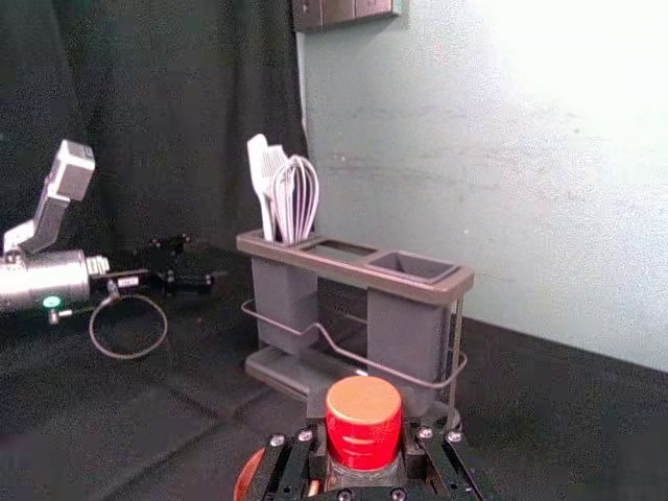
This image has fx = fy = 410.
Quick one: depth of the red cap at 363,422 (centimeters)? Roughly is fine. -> Looks like 12 cm.
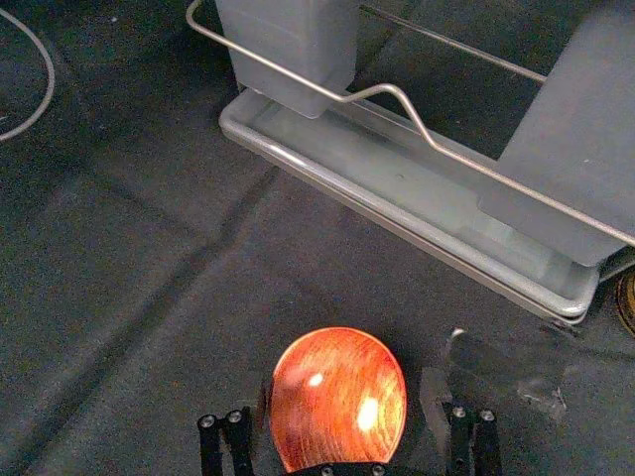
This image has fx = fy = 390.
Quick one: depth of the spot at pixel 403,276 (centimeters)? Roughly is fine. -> Looks like 22 cm.
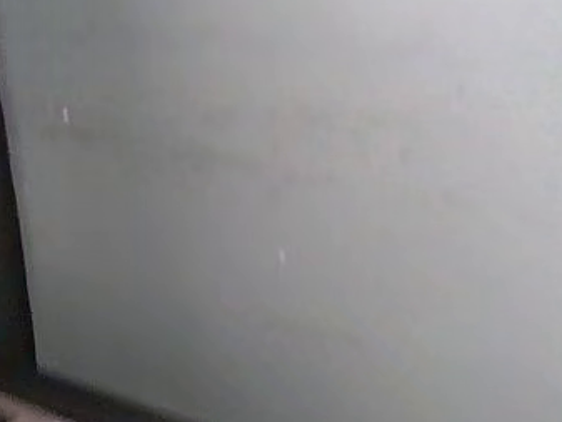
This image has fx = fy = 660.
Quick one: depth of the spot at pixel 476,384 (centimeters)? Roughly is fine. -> Looks like 74 cm.
